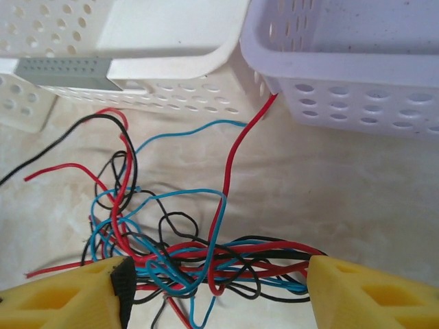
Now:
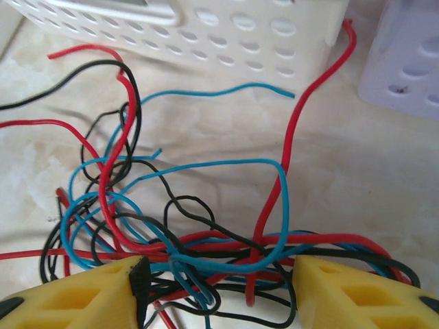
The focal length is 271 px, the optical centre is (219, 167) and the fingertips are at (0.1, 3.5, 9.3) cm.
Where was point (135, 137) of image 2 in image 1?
[135, 173]
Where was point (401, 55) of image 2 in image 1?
[292, 94]
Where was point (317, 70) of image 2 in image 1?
[252, 108]
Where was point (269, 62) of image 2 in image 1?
[218, 106]
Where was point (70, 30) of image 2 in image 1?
[88, 100]
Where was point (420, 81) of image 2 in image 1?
[316, 107]
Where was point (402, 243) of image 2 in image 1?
[336, 228]
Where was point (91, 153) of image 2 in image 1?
[102, 188]
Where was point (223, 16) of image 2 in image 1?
[174, 86]
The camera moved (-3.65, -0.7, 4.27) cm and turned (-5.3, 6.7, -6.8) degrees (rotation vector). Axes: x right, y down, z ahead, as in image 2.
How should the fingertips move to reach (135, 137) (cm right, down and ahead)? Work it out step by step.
Match in image 1: (135, 173)
Lens distortion: small
Without the rotation = (135, 173) rotated by (5.3, -6.7, 6.8) degrees = (100, 135)
Shift in x = 100 - 135 = -35 px
Pixels from centre = 100 - 219 = -119 px
Depth = (focal length * move right - pixels from centre * move ahead) / shift = (271 * (-3.65) - (-119) * 4.27) / (-35) = (-989.15 - (-508.13)) / (-35) = -481.02 / (-35) = 13.7 cm
Right of the camera = (x - centre x) * depth / focal length = (135 - 219) * 13.7 / 271 = -4.2 cm
Down from the camera = (y - centre y) * depth / focal length = (137 - 167) * 13.7 / 271 = -1.5 cm
From the fingertips = (right, down, depth) - fingertips = (-4.2, -1.5, 13.7) - (0.1, 3.5, 9.3) = (-4.3, -5.0, 4.4) cm
Between the fingers? no
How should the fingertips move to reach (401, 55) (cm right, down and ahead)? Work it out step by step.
Match in image 1: (292, 94)
Lens distortion: small
Without the rotation = (292, 94) rotated by (5.3, -6.7, 6.8) degrees = (270, 76)
Shift in x = 270 - 401 = -131 px
Pixels from centre = 270 - 219 = 51 px
Depth = (focal length * move right - pixels from centre * move ahead) / shift = (271 * (-3.65) - 51 * 4.27) / (-131) = (-989.15 - 217.77) / (-131) = -1206.92 / (-131) = 9.2 cm
Right of the camera = (x - centre x) * depth / focal length = (401 - 219) * 9.2 / 271 = 6.2 cm
Down from the camera = (y - centre y) * depth / focal length = (55 - 167) * 9.2 / 271 = -3.8 cm
From the fingertips = (right, down, depth) - fingertips = (6.2, -3.8, 9.2) - (0.1, 3.5, 9.3) = (6.1, -7.3, -0.1) cm
Between the fingers? no
